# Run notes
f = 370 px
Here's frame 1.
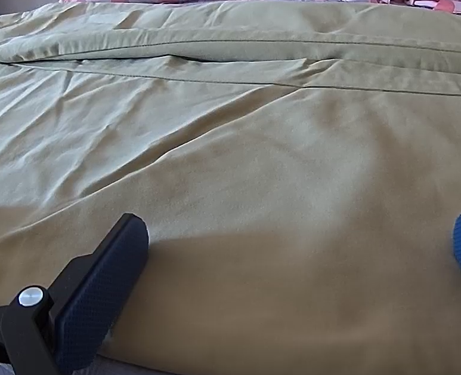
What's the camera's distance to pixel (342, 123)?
16.7 centimeters
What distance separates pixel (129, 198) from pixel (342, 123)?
10.2 centimeters
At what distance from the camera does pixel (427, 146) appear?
14.4 centimeters
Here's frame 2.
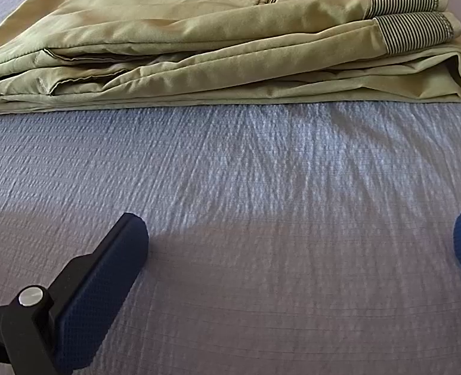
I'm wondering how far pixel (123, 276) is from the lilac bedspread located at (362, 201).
8.2 centimeters
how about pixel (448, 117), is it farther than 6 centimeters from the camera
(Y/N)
Y
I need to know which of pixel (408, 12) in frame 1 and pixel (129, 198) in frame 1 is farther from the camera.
Pixel (408, 12) in frame 1
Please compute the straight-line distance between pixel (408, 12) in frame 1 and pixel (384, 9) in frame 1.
2.3 centimeters
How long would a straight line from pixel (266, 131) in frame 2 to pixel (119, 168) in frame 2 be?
6.4 centimeters
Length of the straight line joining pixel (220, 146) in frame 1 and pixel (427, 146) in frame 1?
9.2 centimeters
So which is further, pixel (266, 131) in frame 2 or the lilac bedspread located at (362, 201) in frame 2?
Pixel (266, 131) in frame 2
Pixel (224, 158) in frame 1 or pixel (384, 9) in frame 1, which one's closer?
Pixel (224, 158) in frame 1
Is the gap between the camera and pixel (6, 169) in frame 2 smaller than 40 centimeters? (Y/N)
Y
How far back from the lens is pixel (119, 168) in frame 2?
15.0 centimeters
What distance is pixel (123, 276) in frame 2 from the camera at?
10.5 centimeters
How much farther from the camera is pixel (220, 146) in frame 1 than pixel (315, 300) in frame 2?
5.9 centimeters
